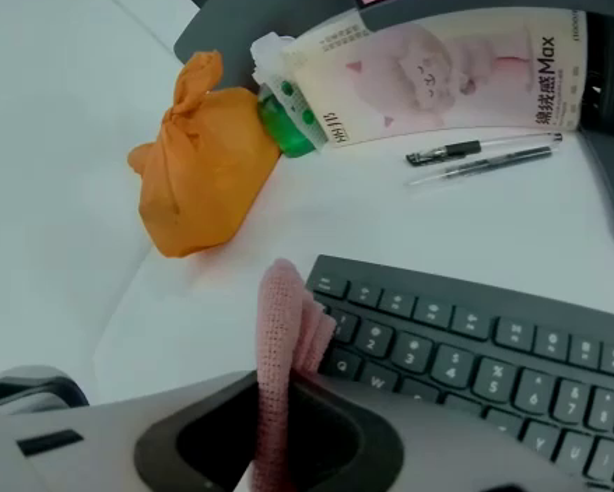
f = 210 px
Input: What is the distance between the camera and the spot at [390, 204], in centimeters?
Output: ~17.1 cm
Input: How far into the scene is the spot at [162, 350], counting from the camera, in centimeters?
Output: ~19.7 cm
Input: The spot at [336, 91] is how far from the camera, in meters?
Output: ~0.196 m
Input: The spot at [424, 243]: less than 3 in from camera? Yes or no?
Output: No
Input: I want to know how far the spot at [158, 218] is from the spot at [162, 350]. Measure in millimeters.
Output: ~161 mm
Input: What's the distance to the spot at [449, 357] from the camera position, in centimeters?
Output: ~7.8 cm
